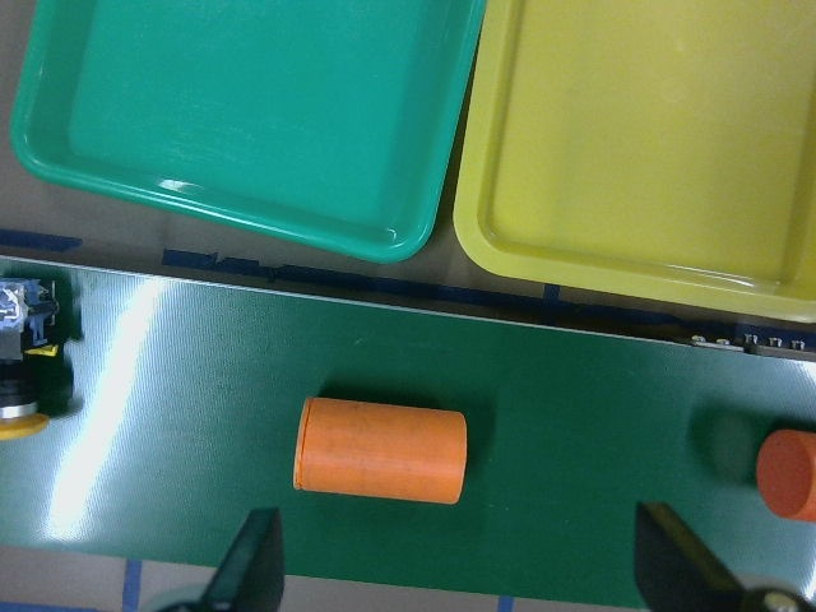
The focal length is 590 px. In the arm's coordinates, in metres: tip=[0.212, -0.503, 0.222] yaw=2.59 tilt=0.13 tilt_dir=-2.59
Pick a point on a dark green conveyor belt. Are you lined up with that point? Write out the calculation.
Dark green conveyor belt: pixel (574, 384)
Where the gripper would land: (420, 427)
Offset right in the image ≈ 0.085 m
Offset up in the image ≈ 0.015 m
Image right, in the arm's axes = (cos(yaw), sin(yaw)) = (cos(2.59), sin(2.59)) = (-0.852, 0.524)
Image up, in the arm's axes = (-sin(yaw), cos(yaw)) = (-0.524, -0.852)
Move = offset right × image right + offset up × image up = 0.085 × (-0.852, 0.524) + 0.015 × (-0.524, -0.852) = (-0.080, 0.032) m
New position = tip + move = (0.212, -0.503) + (-0.080, 0.032) = (0.132, -0.471) m
Distance to move = √((-0.080)² + 0.032²) = 0.086 m
Lined up (within 0.02 m)? 0.086 ≥ 0.02, so no
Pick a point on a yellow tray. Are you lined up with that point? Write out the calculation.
Yellow tray: pixel (510, 249)
Where the gripper would land: (420, 427)
Offset right in the image ≈ 0.061 m
Offset up in the image ≈ 0.093 m
Image right, in the arm's axes = (cos(yaw), sin(yaw)) = (cos(2.59), sin(2.59)) = (-0.852, 0.524)
Image up, in the arm's axes = (-sin(yaw), cos(yaw)) = (-0.524, -0.852)
Move = offset right × image right + offset up × image up = 0.061 × (-0.852, 0.524) + 0.093 × (-0.524, -0.852) = (-0.101, -0.047) m
New position = tip + move = (0.212, -0.503) + (-0.101, -0.047) = (0.111, -0.550) m
Distance to move = √((-0.101)² + (-0.047)²) = 0.111 m
Lined up (within 0.02 m)? 0.111 ≥ 0.02, so no
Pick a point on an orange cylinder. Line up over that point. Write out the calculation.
Orange cylinder: pixel (380, 449)
Where the gripper would land: (420, 427)
Offset right in the image ≈ -0.020 m
Offset up in the image ≈ -0.010 m
Image right, in the arm's axes = (cos(yaw), sin(yaw)) = (cos(2.59), sin(2.59)) = (-0.852, 0.524)
Image up, in the arm's axes = (-sin(yaw), cos(yaw)) = (-0.524, -0.852)
Move = offset right × image right + offset up × image up = -0.020 × (-0.852, 0.524) + (-0.010) × (-0.524, -0.852) = (0.022, -0.002) m
New position = tip + move = (0.212, -0.503) + (0.022, -0.002) = (0.234, -0.505) m
Distance to move = √(0.022² + (-0.002)²) = 0.022 m
Already lined up (within 0.02 m)? 0.022 ≥ 0.02, so no
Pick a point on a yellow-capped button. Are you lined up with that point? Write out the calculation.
Yellow-capped button: pixel (26, 370)
Where the gripper would land: (420, 427)
Offset right in the image ≈ -0.195 m
Offset up in the image ≈ 0.031 m
Image right, in the arm's axes = (cos(yaw), sin(yaw)) = (cos(2.59), sin(2.59)) = (-0.852, 0.524)
Image up, in the arm's axes = (-sin(yaw), cos(yaw)) = (-0.524, -0.852)
Move = offset right × image right + offset up × image up = -0.195 × (-0.852, 0.524) + 0.031 × (-0.524, -0.852) = (0.150, -0.129) m
New position = tip + move = (0.212, -0.503) + (0.150, -0.129) = (0.362, -0.632) m
Distance to move = √(0.150² + (-0.129)²) = 0.198 m
Lined up (within 0.02 m)? 0.198 ≥ 0.02, so no
